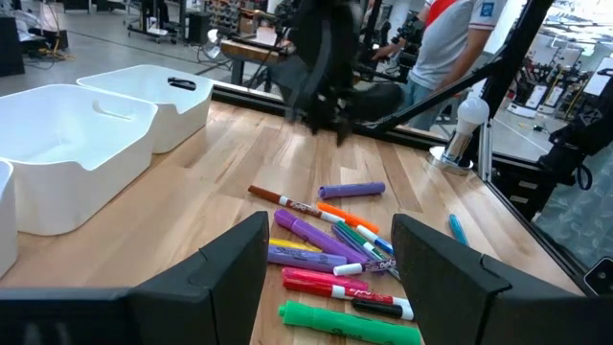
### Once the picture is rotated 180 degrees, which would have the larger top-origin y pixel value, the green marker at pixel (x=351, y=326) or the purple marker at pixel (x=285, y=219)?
The purple marker

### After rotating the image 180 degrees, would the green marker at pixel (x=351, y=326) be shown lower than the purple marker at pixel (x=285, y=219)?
No

